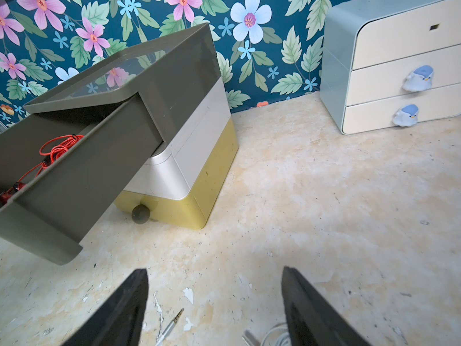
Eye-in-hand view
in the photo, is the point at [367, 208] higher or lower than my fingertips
Higher.
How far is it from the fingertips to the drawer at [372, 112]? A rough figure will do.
37 cm.
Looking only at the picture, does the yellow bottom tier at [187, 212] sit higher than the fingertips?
Yes.
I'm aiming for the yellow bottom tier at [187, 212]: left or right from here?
Left.
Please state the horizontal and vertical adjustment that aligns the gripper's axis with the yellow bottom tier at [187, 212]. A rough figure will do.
Left: 3 cm, down: 8 cm.
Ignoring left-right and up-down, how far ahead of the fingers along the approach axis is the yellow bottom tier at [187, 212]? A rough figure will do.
16 cm.
